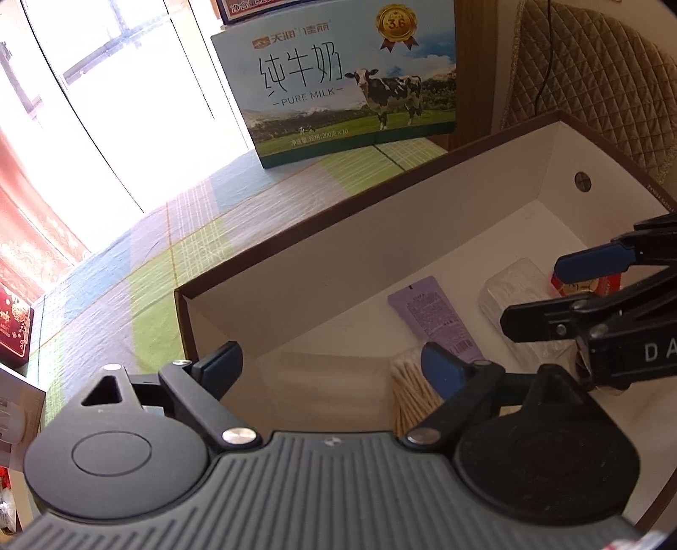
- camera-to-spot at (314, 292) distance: 0.222m.
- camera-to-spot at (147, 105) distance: 1.054m.
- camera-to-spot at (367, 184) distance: 0.357m.
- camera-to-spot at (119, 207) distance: 1.218m.
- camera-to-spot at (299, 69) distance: 0.301m.
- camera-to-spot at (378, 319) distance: 0.256m.
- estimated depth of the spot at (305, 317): 0.241m.
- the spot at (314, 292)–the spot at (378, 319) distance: 0.065m.
